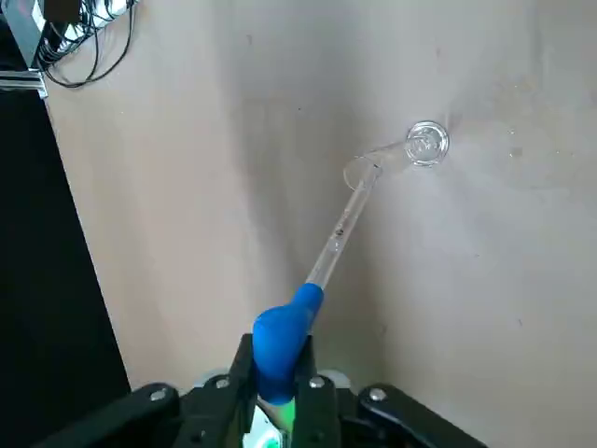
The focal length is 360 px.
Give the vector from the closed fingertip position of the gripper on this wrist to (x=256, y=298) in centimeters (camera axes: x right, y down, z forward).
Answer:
(-8.7, 10.3, 63.2)

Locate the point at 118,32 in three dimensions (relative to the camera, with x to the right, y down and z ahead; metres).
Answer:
(-0.416, -0.445, 0.824)

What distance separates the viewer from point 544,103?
0.409m

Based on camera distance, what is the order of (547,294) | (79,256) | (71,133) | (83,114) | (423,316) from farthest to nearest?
1. (79,256)
2. (71,133)
3. (83,114)
4. (423,316)
5. (547,294)

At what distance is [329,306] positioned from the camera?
67.4 cm

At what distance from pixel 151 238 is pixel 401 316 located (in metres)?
0.690

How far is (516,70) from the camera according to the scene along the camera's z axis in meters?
0.416

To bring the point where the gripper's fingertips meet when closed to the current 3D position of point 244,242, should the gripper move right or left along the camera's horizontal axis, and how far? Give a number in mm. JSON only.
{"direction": "left", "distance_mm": 107}

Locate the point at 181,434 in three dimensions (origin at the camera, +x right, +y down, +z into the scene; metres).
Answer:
(-0.026, 0.047, 0.080)

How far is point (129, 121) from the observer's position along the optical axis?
891 mm

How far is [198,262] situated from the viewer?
87.7 centimetres

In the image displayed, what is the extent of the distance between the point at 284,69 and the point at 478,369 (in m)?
0.560

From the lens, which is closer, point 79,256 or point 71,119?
point 71,119

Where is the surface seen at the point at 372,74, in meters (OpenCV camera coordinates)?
(0.104, -0.216, 0.514)

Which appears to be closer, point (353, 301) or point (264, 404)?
point (353, 301)

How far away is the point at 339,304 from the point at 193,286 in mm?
426

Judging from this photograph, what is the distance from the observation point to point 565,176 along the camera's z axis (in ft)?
1.363

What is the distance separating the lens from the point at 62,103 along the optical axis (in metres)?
1.065

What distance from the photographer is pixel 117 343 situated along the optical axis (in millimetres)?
1293

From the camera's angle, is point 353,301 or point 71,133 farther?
point 71,133

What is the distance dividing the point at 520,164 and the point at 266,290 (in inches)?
20.24

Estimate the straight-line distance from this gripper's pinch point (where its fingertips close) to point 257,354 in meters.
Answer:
0.025

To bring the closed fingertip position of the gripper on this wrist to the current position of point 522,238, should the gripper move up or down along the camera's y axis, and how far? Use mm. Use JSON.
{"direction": "up", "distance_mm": 38}

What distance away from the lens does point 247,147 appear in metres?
0.687

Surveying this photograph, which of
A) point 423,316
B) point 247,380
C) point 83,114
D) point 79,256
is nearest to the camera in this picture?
point 247,380

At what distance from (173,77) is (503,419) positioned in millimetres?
860

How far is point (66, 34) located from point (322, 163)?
0.824 meters
